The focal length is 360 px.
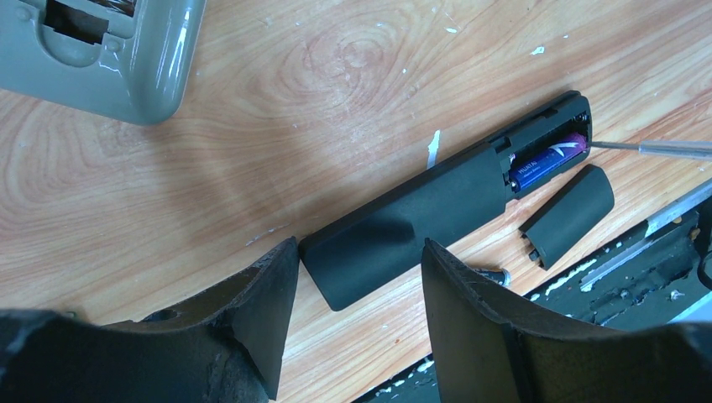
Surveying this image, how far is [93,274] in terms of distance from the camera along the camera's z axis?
0.13 meters

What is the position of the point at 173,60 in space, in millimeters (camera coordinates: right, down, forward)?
(-52, -39, 99)

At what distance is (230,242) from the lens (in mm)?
142

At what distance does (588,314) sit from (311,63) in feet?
0.84

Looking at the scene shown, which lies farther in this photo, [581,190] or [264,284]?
[581,190]

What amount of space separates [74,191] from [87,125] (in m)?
0.02

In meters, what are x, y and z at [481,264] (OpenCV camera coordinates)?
(0.065, 0.033, 0.198)

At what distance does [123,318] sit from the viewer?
13.8 cm

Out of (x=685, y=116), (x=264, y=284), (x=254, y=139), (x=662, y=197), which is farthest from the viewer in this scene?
(x=662, y=197)

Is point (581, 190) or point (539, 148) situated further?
point (581, 190)

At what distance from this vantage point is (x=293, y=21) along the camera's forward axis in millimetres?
121

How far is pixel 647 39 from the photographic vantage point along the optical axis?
0.18 metres

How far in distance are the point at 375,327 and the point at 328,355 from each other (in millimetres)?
27

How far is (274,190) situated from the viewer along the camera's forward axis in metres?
0.14

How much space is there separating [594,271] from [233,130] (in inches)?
9.46

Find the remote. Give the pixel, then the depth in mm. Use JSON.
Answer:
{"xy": [404, 218], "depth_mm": 155}

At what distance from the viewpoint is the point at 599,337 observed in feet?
0.14

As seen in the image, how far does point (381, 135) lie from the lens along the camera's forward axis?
0.15 m
